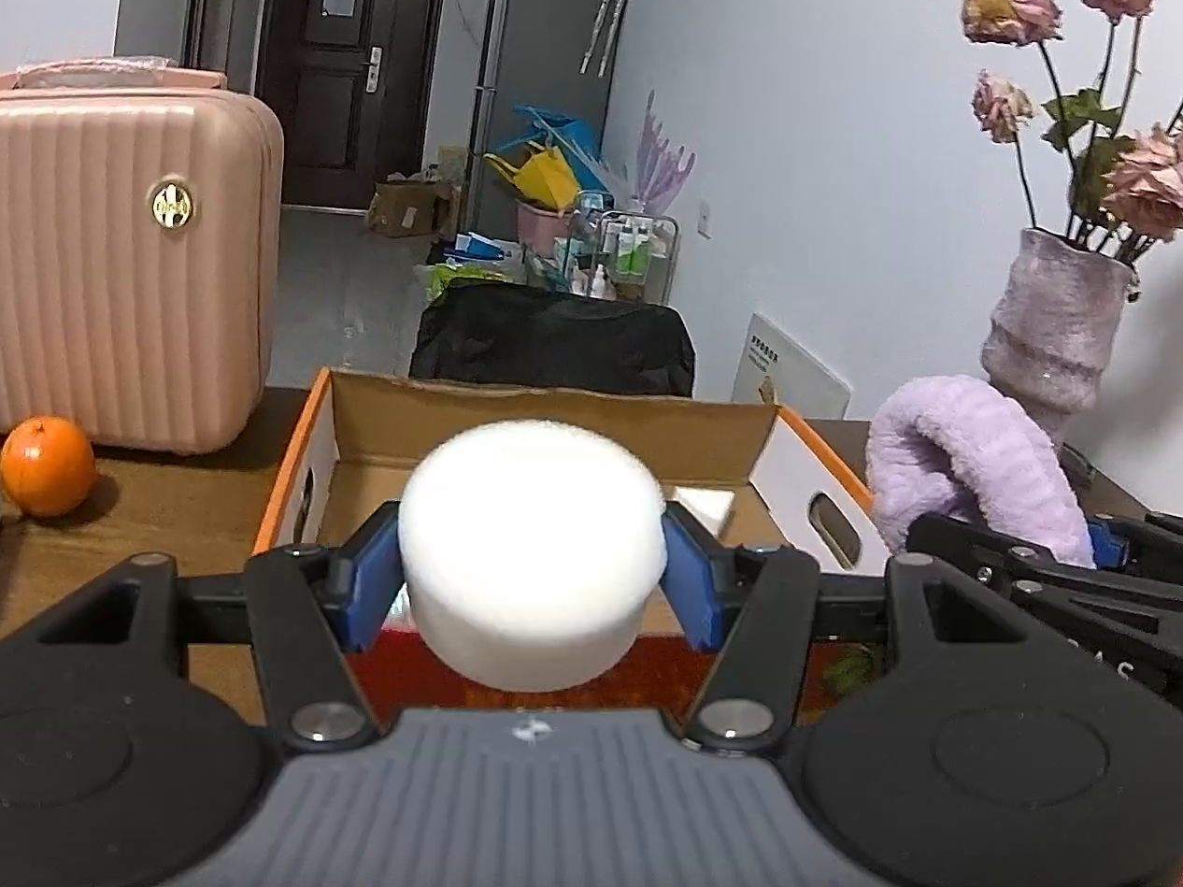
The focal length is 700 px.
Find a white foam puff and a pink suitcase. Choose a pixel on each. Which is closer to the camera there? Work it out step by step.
White foam puff: at (530, 528), depth ≈ 12.4 cm
Pink suitcase: at (78, 233), depth ≈ 35.1 cm
Depths: 12.4 < 35.1
Closer to the camera: white foam puff
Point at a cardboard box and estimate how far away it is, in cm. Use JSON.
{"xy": [363, 431], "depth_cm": 46.1}
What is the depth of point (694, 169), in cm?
200.1
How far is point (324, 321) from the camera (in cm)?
282.7
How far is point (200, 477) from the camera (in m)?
0.420
